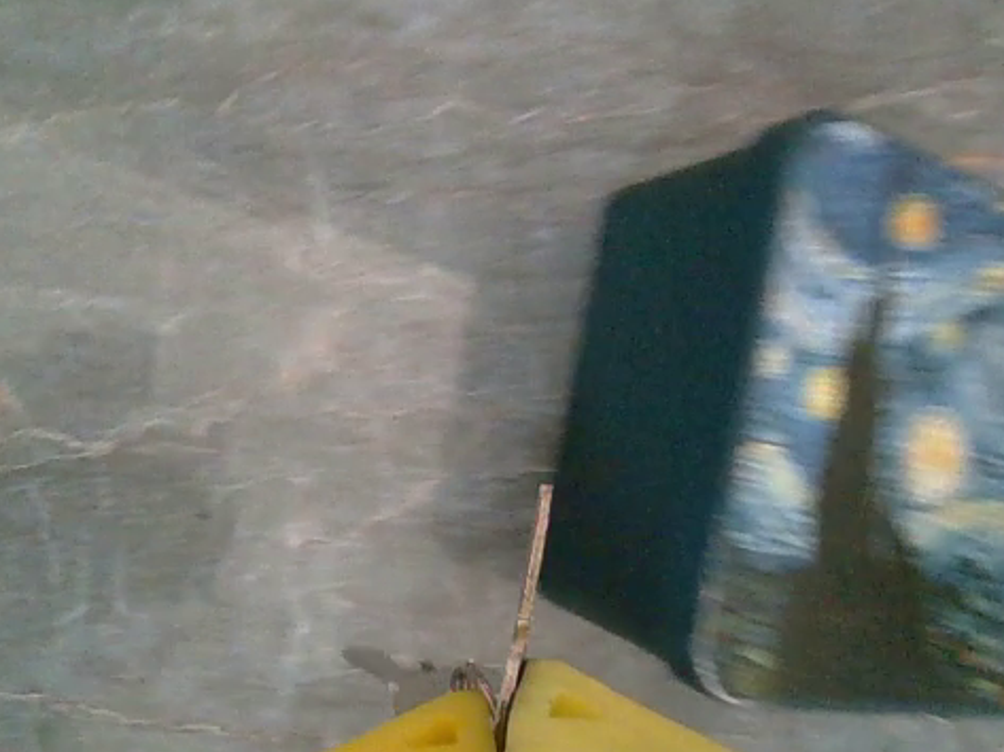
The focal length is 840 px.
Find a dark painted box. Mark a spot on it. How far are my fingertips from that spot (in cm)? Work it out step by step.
Where the fingertips would meet: pixel (501, 714), depth ≈ 9.4 cm
Dark painted box: pixel (871, 462), depth ≈ 18.6 cm
Ahead = object depth - fingertip depth = 18.6 - 9.4 = 9.2 cm
Right of the fingertips ≈ 8.4 cm
Down from the fingertips ≈ -2.2 cm
Straight-line distance = √(ahead² + right² + down²) = √(9.2² + 8.4² + (-2.2)²) = 12.7 cm
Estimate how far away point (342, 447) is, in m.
0.210
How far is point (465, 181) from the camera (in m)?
0.223
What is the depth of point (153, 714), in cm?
19.3
